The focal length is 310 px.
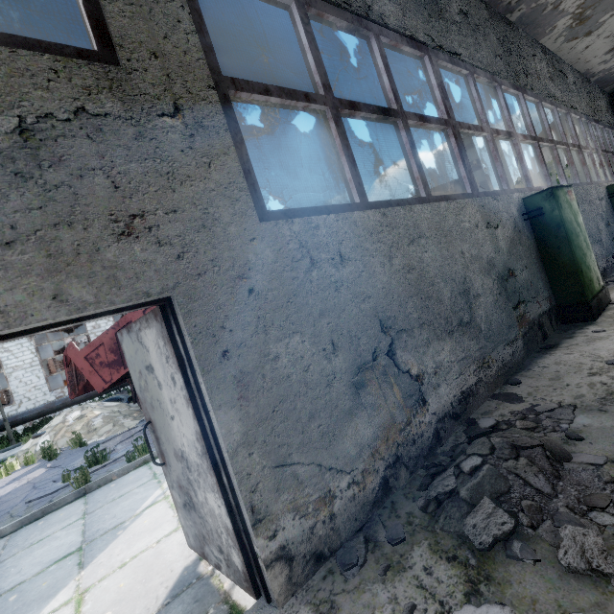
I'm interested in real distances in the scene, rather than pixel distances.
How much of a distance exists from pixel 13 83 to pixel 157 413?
239cm

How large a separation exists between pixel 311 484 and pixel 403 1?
642 cm

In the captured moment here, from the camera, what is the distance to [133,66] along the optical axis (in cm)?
212

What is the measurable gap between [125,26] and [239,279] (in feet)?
6.29

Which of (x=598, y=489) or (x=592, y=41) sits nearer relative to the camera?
(x=598, y=489)

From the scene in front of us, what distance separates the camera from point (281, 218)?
2648 millimetres

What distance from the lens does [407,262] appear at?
3465 mm

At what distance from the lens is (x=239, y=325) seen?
2.22 metres

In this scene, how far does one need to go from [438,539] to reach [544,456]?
1.11 meters

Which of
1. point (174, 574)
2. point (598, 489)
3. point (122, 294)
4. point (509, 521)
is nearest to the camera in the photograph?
point (122, 294)

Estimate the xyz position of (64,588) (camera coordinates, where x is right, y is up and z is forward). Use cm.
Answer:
(-245, -284, 310)

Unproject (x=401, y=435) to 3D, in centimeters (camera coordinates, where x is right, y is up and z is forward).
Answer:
(90, -122, 293)

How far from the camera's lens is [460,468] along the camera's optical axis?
97.7 inches

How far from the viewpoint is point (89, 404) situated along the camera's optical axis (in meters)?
11.2

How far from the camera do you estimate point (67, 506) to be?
16.9ft

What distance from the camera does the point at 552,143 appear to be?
7.78 meters

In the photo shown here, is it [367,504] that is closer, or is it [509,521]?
[509,521]

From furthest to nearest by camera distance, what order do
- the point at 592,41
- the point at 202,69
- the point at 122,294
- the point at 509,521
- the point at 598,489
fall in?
1. the point at 592,41
2. the point at 202,69
3. the point at 598,489
4. the point at 509,521
5. the point at 122,294

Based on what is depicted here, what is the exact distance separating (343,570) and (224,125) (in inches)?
135

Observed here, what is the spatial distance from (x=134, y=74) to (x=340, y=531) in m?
3.65

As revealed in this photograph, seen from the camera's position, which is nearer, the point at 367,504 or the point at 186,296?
the point at 186,296

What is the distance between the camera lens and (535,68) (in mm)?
8031

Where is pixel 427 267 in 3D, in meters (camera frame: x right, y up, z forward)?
(1.44, 0.48, 3.67)
